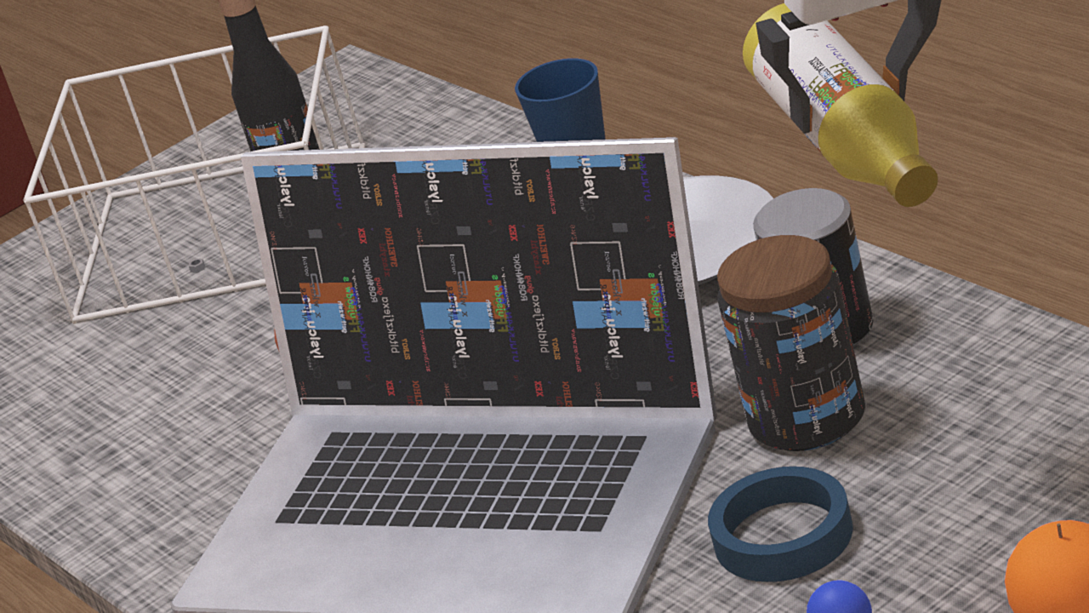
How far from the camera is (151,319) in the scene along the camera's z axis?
2.347 m

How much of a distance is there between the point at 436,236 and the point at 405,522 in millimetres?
218

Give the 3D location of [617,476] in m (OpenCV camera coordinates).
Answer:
(0.053, 0.124, 1.970)

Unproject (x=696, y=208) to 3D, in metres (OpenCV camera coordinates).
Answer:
(0.127, -0.082, 2.269)

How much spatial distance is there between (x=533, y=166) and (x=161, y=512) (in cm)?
40.6

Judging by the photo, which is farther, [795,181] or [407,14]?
[407,14]

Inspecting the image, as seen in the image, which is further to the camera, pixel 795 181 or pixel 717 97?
pixel 717 97

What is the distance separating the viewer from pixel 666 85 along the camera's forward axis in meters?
4.015

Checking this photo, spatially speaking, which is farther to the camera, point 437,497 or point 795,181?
point 795,181

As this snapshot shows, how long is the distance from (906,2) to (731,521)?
227.7 centimetres

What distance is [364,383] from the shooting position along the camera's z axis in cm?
210.7

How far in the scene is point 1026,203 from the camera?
11.521 ft

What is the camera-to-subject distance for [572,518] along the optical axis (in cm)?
193.9

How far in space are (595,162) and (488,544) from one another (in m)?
0.286

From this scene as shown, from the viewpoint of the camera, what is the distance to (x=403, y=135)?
252.3 centimetres

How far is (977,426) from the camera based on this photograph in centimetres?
193.9

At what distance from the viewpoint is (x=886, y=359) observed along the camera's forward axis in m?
2.036
